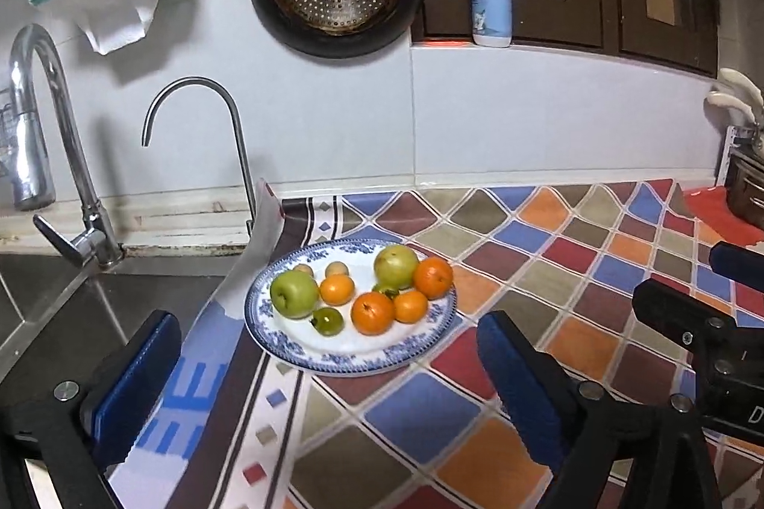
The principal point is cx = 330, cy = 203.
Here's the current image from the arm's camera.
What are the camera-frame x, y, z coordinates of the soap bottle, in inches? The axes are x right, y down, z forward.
9.0, -11.3, 16.7
